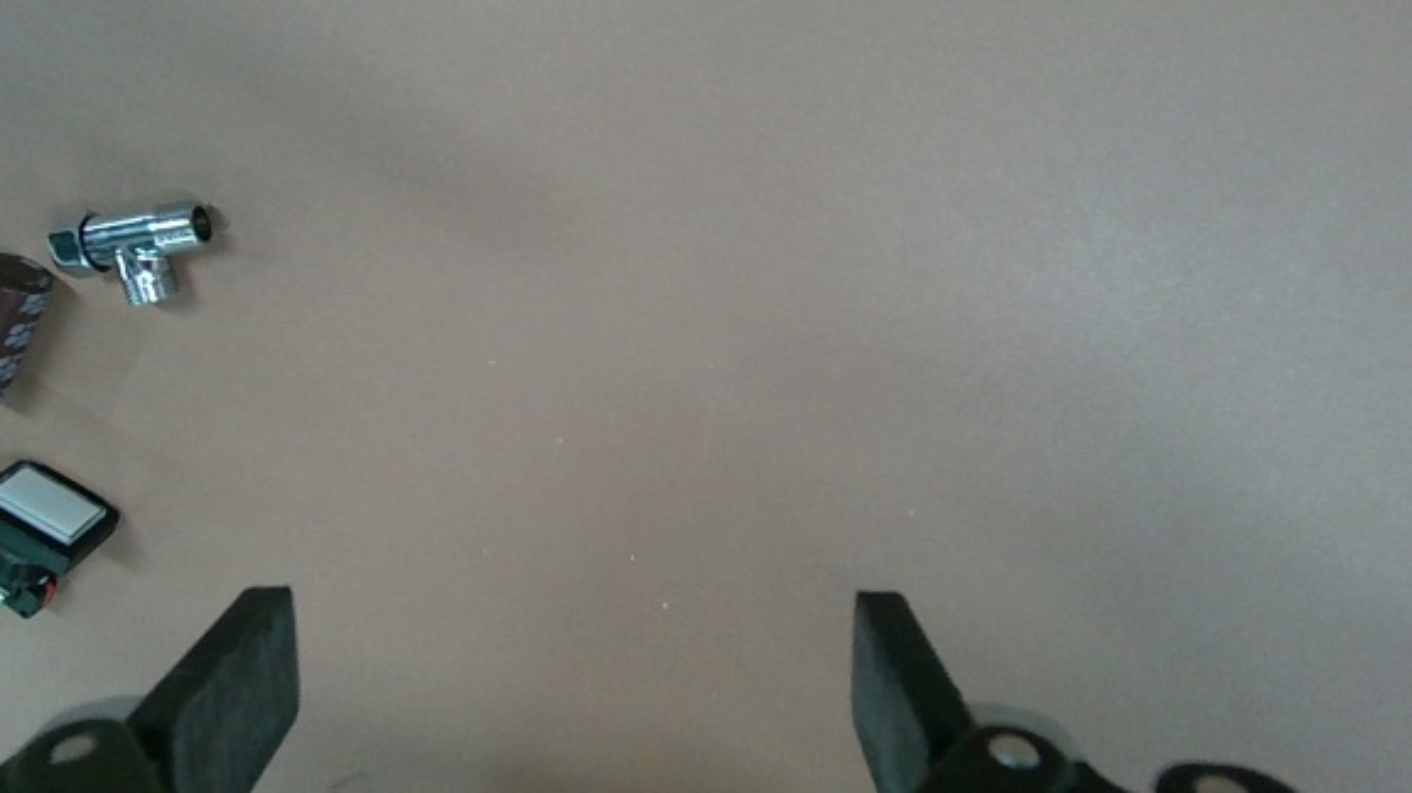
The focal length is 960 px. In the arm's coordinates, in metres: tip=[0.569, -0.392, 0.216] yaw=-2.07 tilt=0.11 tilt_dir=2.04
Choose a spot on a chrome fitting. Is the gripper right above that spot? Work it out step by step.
Chrome fitting: pixel (138, 244)
Where the gripper would land: (642, 343)
Gap right in the image ≈ -0.195 m
Gap up in the image ≈ 0.044 m
Image right, in the arm's axes = (cos(yaw), sin(yaw)) = (cos(-2.07), sin(-2.07)) = (-0.479, -0.878)
Image up, in the arm's axes = (-sin(yaw), cos(yaw)) = (0.878, -0.479)
Move = gap right * image right + gap up * image up = -0.195 * (-0.479, -0.878) + 0.044 * (0.878, -0.479) = (0.132, 0.150) m
Goal = tip + move = (0.569, -0.392) + (0.132, 0.150) = (0.701, -0.242) m
Distance to move = sqrt(0.132^2 + 0.150^2) = 0.200 m
Lined up (within 0.02 m)? 0.200 >= 0.02, so no
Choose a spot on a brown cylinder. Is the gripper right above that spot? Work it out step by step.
Brown cylinder: pixel (1, 298)
Where the gripper would land: (642, 343)
Gap right in the image ≈ -0.251 m
Gap up in the image ≈ 0.025 m
Image right, in the arm's axes = (cos(yaw), sin(yaw)) = (cos(-2.07), sin(-2.07)) = (-0.479, -0.878)
Image up, in the arm's axes = (-sin(yaw), cos(yaw)) = (0.878, -0.479)
Move = gap right * image right + gap up * image up = -0.251 * (-0.479, -0.878) + 0.025 * (0.878, -0.479) = (0.142, 0.208) m
Goal = tip + move = (0.569, -0.392) + (0.142, 0.208) = (0.711, -0.184) m
Distance to move = sqrt(0.142^2 + 0.208^2) = 0.252 m
Lined up (within 0.02 m)? 0.252 >= 0.02, so no
